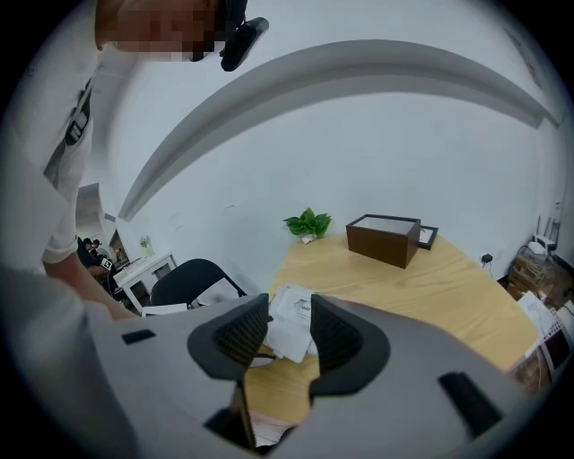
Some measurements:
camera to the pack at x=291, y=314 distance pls Looks like 23.9 centimeters.
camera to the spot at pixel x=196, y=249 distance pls Looks like 96.4 centimeters.
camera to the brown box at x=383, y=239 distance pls Looks like 33.1 centimeters.
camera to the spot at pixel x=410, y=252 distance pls Looks like 29.1 centimeters.
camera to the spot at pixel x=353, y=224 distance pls Looks like 44.4 centimeters.
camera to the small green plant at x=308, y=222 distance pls Looks like 59.0 centimeters.
